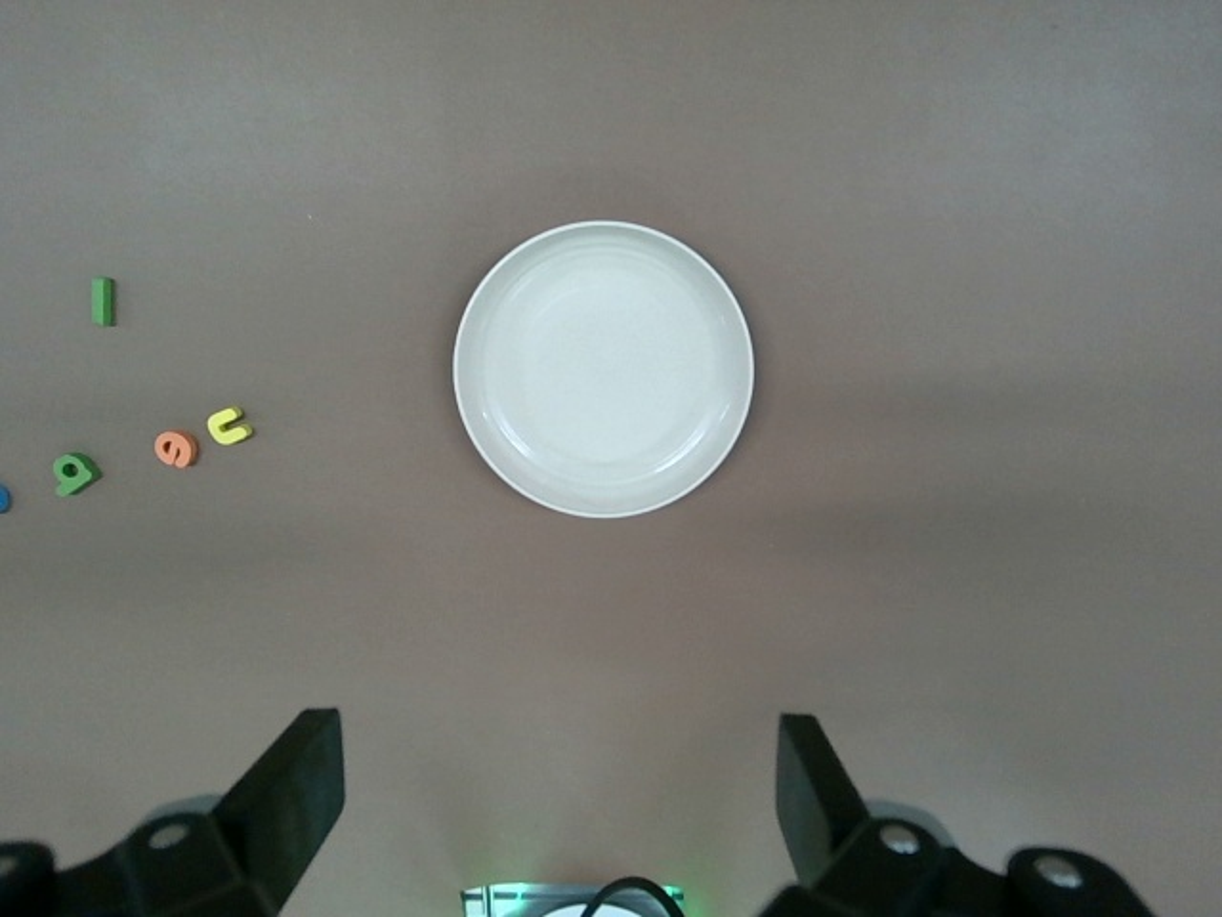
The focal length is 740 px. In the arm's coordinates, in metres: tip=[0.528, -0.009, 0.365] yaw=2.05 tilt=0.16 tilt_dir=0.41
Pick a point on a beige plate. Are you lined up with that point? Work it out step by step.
Beige plate: pixel (606, 369)
Where the gripper would land: (600, 403)
Offset right in the picture ~ 0.004 m
Offset up in the picture ~ 0.024 m
Picture right, in the arm's axes = (cos(yaw), sin(yaw)) = (cos(2.05), sin(2.05)) = (-0.461, 0.887)
Picture up, in the arm's axes = (-sin(yaw), cos(yaw)) = (-0.887, -0.461)
Move = offset right * picture right + offset up * picture up = 0.004 * (-0.461, 0.887) + 0.024 * (-0.887, -0.461) = (-0.023, -0.008) m
Goal = tip + move = (0.528, -0.009) + (-0.023, -0.008) = (0.505, -0.017) m
Length of the move = sqrt((-0.023)**2 + (-0.008)**2) = 0.024 m
Lined up (within 0.02 m)? 0.024 >= 0.02, so no
